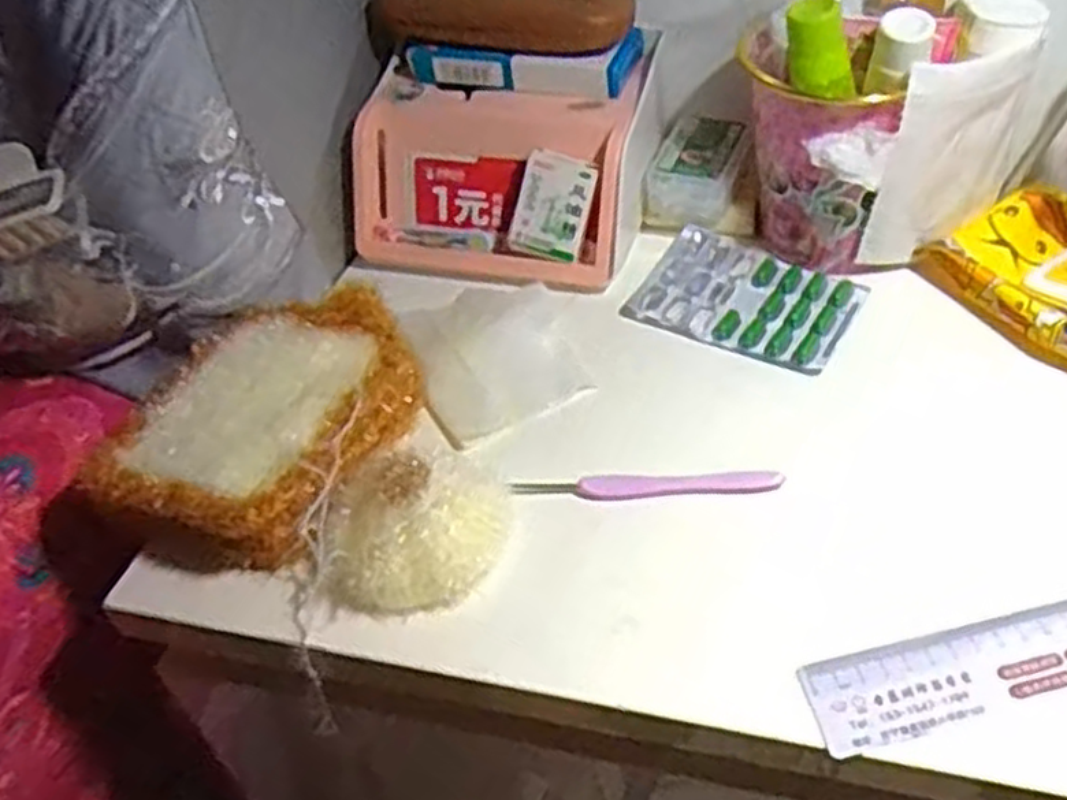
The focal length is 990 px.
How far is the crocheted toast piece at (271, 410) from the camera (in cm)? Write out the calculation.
Opposite edges: (388, 307), (152, 549)
Physical size ≈ 16.4 cm
Size in the image = sqrt((388 - 152)^2 + (549 - 307)^2) = 338 px
Depth = focal length * physical size / size in the image = 990 * 16.4 / 338 = 48.0 cm
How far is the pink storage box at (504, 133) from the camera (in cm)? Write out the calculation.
Opposite edges: (349, 141), (659, 141)
Physical size ≈ 18.8 cm
Size in the image = 659 - 349 = 310 px
Depth = focal length * physical size / size in the image = 990 * 18.8 / 310 = 60.0 cm
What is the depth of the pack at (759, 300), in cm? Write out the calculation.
Opposite edges: (652, 270), (844, 334)
Physical size ≈ 11.7 cm
Size in the image = sqrt((844 - 652)^2 + (334 - 270)^2) = 202 px
Depth = focal length * physical size / size in the image = 990 * 11.7 / 202 = 57.3 cm
